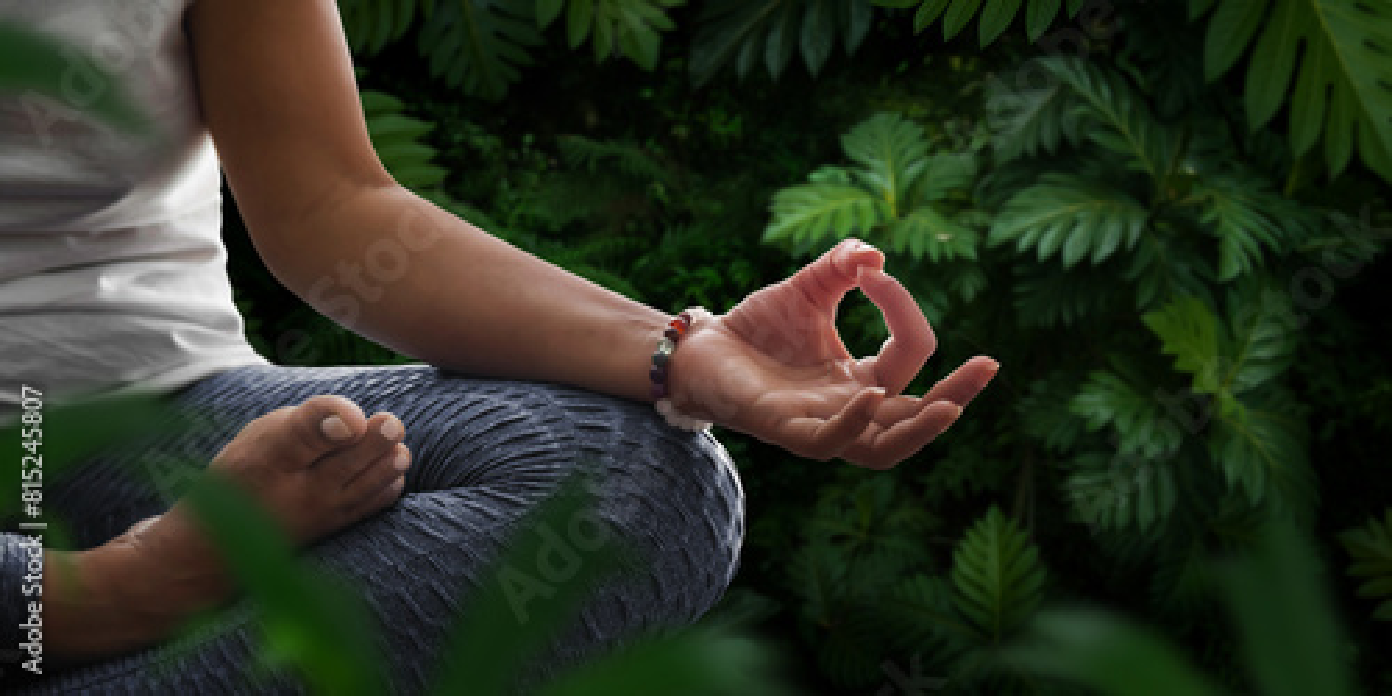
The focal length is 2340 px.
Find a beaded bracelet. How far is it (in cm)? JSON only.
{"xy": [663, 371], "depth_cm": 128.8}
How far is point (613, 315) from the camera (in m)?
1.33
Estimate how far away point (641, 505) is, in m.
1.23
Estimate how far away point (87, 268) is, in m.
1.38
